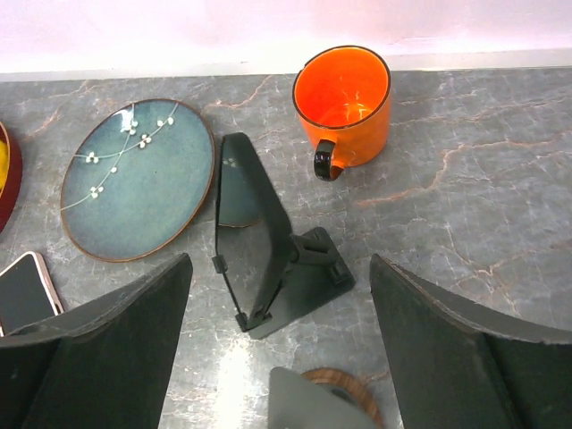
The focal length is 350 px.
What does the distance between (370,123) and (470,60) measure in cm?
18.1

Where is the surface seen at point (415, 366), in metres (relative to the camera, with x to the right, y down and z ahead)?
(0.038, 0.045, 0.102)

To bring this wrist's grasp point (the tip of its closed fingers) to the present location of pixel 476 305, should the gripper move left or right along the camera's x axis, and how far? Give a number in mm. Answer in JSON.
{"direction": "right", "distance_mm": 53}

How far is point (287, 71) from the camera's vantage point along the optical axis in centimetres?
44.8

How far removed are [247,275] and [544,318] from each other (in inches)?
9.90

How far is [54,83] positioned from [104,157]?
21.6 centimetres

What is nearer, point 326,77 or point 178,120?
point 326,77

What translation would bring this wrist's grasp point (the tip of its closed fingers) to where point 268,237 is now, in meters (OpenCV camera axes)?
(-0.005, -0.010, 0.014)

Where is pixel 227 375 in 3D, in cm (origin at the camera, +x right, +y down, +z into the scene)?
(-5.5, 15.5, 33.6)

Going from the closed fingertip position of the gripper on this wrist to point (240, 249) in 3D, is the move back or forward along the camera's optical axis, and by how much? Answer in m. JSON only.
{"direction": "forward", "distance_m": 0.066}

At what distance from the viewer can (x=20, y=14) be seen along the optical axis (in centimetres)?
48.7

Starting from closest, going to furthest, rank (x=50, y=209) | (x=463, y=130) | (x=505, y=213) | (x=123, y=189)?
1. (x=505, y=213)
2. (x=463, y=130)
3. (x=123, y=189)
4. (x=50, y=209)

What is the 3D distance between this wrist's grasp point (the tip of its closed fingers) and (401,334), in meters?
0.06

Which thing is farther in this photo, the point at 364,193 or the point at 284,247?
the point at 364,193

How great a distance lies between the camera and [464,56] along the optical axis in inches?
15.21

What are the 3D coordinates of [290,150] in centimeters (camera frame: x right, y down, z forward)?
(0.7, -7.4, 40.1)

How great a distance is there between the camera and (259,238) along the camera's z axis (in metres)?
0.17

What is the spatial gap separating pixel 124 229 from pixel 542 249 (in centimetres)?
42.9

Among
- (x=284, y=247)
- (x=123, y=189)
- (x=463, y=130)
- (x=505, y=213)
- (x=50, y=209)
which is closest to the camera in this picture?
(x=284, y=247)

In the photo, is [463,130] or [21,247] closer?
[463,130]

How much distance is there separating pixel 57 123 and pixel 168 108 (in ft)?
0.69

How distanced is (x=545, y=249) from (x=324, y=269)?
19.3 centimetres

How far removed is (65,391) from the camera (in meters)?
0.07

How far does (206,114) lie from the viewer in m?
0.45

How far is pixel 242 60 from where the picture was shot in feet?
1.56

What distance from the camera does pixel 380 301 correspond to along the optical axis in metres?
0.14

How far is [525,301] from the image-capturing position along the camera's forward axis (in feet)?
0.96
